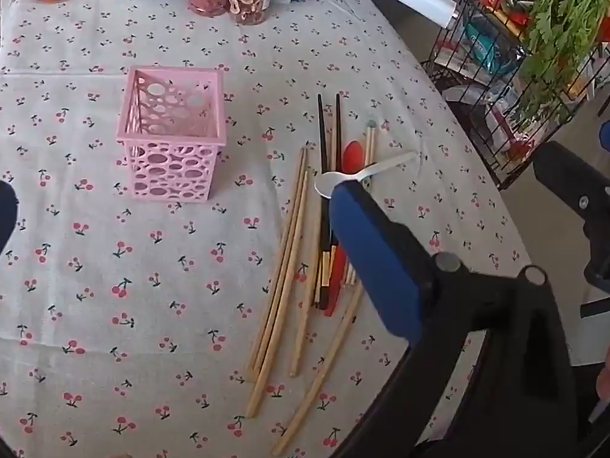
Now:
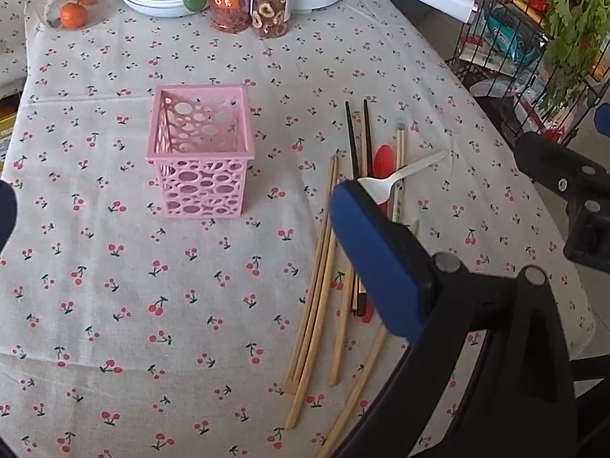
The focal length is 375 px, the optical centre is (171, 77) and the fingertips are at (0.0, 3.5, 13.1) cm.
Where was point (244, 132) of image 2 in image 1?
[216, 117]
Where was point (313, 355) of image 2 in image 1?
[274, 345]
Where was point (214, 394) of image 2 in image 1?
[175, 379]
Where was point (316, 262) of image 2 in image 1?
[281, 252]
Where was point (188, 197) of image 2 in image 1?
[156, 180]
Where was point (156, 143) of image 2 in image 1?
[127, 123]
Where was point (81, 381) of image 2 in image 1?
[44, 361]
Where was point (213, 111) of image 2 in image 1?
[186, 94]
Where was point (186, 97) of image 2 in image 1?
[160, 78]
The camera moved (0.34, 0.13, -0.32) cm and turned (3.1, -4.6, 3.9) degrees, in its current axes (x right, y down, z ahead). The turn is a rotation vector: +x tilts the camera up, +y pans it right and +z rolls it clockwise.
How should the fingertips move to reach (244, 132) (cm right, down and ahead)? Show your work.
Match in image 1: (216, 117)
Lens distortion: small
Corrected for the turn = (216, 117) rotated by (-3.1, 4.6, -3.9) degrees = (251, 134)
Disparity in x = 251 - 244 = 7 px, too small to triangulate
Estimated depth ≈ 27.5 cm
Right of the camera ≈ 5.5 cm
Down from the camera ≈ 4.1 cm
Offset = (right, down, depth) - fingertips = (5.5, 4.1, 27.5) - (0.0, 3.5, 13.1) = (5.5, 0.6, 14.4) cm
Between the fingers? no
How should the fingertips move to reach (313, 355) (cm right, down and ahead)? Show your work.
Match in image 1: (274, 345)
Lens distortion: too large to triangulate
Estimated depth ≈ 21.1 cm
Right of the camera ≈ 10.8 cm
Down from the camera ≈ 21.1 cm
Offset = (right, down, depth) - fingertips = (10.8, 21.1, 21.1) - (0.0, 3.5, 13.1) = (10.8, 17.6, 8.0) cm
Between the fingers? no
